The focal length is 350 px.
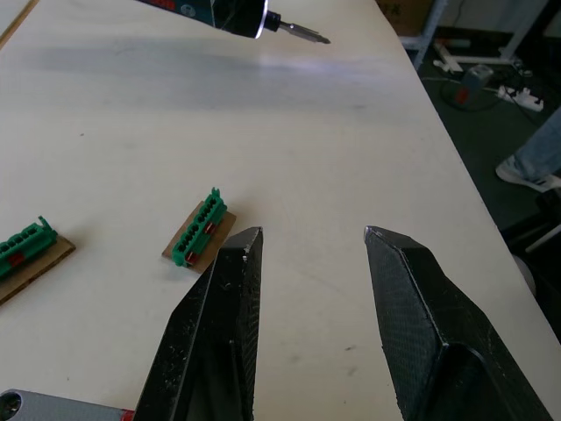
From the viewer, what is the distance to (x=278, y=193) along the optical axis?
22.3 centimetres

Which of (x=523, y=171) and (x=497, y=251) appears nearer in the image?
(x=497, y=251)

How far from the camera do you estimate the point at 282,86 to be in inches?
11.54

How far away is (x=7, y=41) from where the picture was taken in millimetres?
287

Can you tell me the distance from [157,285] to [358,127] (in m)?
0.190

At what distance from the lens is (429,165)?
261 mm

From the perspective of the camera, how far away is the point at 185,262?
0.184 metres

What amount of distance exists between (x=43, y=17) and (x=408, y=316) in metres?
0.402

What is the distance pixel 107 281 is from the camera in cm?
17.8

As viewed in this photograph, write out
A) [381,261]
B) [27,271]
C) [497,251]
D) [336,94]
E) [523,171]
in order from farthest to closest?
[523,171]
[336,94]
[497,251]
[27,271]
[381,261]

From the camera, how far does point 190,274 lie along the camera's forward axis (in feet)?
0.613

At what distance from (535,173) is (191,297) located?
1.412m

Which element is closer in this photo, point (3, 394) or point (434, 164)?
point (3, 394)

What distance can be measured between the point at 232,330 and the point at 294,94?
25.8 cm

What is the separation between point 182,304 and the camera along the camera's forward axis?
0.227ft

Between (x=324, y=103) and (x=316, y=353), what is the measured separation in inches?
7.93

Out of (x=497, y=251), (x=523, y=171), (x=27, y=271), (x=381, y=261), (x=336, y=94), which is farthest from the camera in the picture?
(x=523, y=171)

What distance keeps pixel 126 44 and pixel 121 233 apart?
199mm

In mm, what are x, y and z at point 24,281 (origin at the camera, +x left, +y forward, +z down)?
(130, 172, 36)

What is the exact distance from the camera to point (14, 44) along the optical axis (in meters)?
0.286

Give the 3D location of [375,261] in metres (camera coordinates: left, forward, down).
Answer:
(-0.025, 0.092, 0.013)

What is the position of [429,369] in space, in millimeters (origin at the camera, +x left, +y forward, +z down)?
(-27, 61, 28)

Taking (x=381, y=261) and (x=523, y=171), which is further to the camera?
(x=523, y=171)
